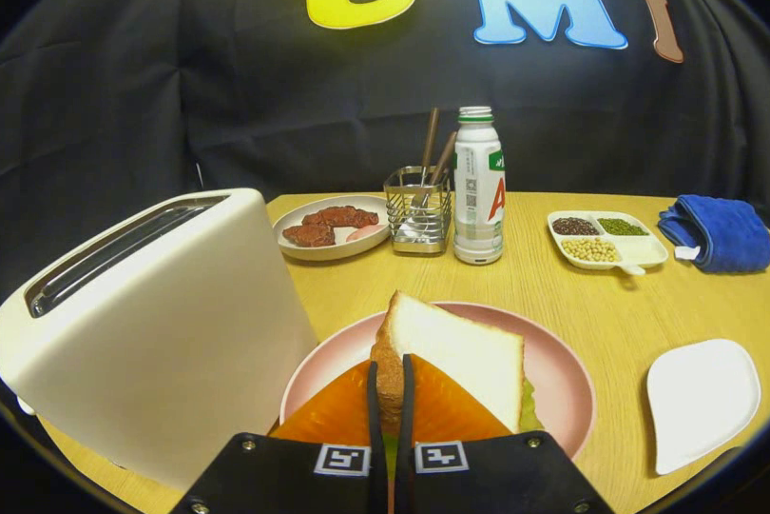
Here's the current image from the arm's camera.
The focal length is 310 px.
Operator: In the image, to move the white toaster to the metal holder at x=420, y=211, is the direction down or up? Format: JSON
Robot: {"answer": "up"}
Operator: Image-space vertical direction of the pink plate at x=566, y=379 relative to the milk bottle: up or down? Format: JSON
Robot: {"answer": "down"}
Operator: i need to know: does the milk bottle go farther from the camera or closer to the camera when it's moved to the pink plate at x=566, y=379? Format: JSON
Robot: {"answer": "closer"}
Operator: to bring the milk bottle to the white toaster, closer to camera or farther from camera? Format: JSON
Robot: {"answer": "closer"}
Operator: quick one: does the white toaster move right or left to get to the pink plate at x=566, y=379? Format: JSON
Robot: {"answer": "right"}
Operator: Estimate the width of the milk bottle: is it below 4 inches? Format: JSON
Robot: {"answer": true}
